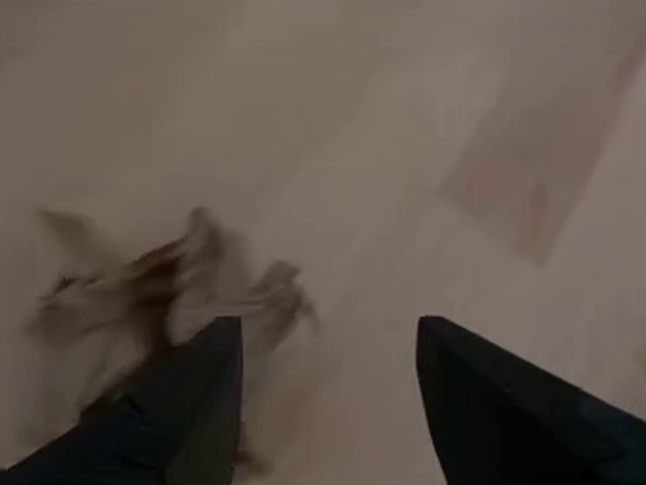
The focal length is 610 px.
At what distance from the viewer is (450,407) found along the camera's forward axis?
9.3cm

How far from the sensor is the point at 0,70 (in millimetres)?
168

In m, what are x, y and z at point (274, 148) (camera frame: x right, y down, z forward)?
(-0.015, -0.029, 0.185)

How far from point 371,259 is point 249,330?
4.3 centimetres

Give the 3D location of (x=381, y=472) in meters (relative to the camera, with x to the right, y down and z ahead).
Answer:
(0.016, 0.066, 0.176)

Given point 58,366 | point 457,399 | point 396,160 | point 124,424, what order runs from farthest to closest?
point 396,160
point 58,366
point 457,399
point 124,424

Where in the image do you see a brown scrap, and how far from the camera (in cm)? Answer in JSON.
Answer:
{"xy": [160, 279], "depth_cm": 16.8}

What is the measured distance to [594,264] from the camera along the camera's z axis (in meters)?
0.21

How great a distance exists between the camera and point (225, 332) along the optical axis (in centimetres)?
9.8

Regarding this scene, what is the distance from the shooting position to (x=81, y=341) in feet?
0.53

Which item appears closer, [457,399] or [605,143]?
[457,399]

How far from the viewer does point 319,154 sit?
0.19m

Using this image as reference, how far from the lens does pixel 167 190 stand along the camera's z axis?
175mm

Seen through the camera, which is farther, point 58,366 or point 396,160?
point 396,160

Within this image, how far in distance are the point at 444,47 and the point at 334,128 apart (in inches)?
2.00

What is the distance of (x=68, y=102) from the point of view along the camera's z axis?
0.17 metres

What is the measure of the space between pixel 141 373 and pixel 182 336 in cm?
1.5

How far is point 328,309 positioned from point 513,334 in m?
0.06
